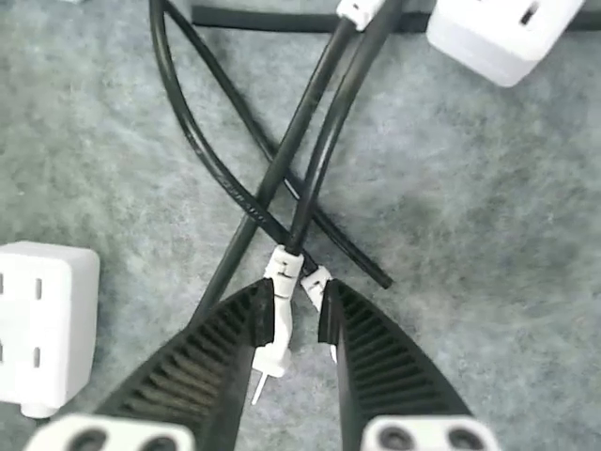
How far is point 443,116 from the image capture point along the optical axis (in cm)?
12.9

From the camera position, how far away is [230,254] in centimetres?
14.0

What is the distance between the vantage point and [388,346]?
0.099m

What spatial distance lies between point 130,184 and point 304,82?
66 mm

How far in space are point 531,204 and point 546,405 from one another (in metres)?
0.067

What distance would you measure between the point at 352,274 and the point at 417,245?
23 mm

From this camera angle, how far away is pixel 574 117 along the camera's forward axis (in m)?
0.126

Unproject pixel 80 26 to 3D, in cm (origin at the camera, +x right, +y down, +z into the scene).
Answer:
(-7.4, -6.4, 13.6)

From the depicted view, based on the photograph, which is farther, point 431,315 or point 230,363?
point 431,315

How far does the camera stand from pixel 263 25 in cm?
12.6

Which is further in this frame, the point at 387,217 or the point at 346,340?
the point at 387,217

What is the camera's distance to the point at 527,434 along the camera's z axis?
14.1cm

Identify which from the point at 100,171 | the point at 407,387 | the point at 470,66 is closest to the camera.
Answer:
the point at 407,387

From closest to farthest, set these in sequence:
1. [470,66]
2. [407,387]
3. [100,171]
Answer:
[407,387], [470,66], [100,171]

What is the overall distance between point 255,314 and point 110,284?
0.064 meters

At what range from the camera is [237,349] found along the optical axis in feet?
0.319

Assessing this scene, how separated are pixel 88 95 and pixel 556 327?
0.168 m

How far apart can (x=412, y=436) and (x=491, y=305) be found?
7.6 centimetres

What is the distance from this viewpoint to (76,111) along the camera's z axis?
0.458ft

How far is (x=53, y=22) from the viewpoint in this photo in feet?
0.446

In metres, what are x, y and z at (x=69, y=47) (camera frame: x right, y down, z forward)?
(-0.078, -0.058, 0.137)

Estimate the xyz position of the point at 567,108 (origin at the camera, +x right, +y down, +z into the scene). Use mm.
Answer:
(76, -35, 126)
